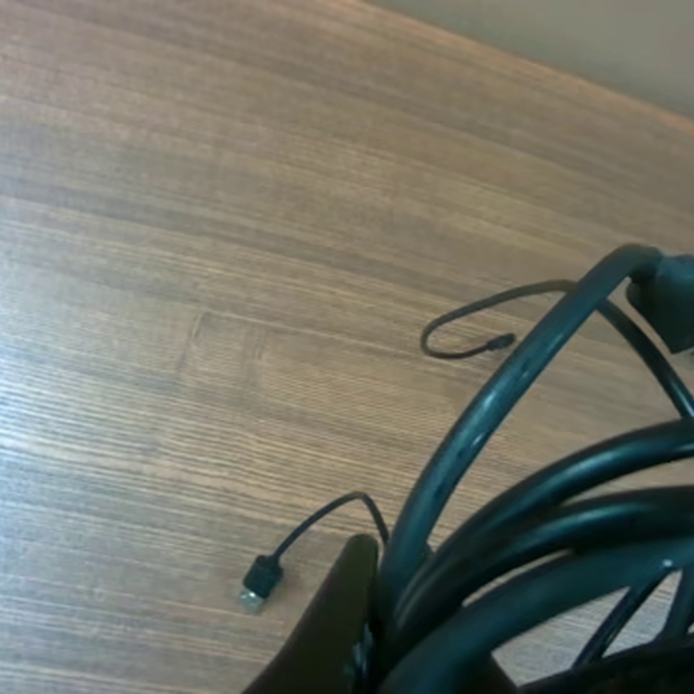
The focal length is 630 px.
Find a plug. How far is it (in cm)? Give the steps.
Location: (263, 579)
Edges: (243, 606), (275, 558)
Size in pixels = √((275 − 243)² + (606 − 558)²) = 58 px
Real size ≈ 2.7 cm
Distance = focal length × real size / size in pixels = 630 × 2.7 / 58 = 29.3 cm
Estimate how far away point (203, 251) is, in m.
0.36
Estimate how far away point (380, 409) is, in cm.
35.4
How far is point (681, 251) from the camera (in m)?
0.46
